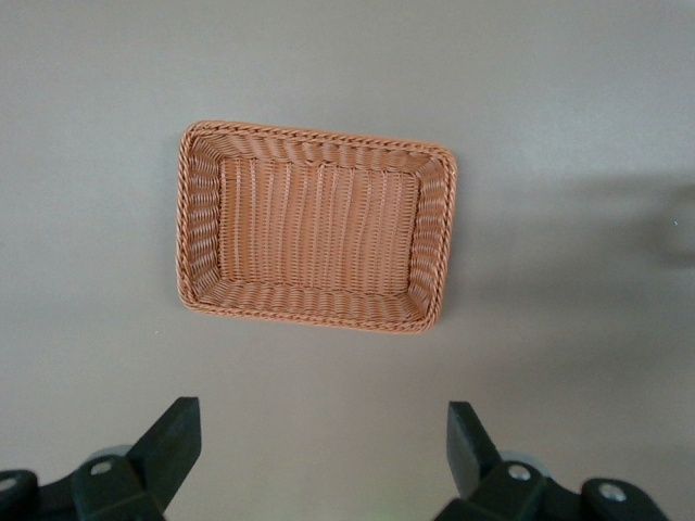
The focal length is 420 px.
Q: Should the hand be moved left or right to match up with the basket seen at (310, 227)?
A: Left.
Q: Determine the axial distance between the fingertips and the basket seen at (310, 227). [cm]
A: 43.4 centimeters.
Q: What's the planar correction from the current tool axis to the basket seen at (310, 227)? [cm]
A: Left: 4.8 centimeters / up: 7.7 centimeters.
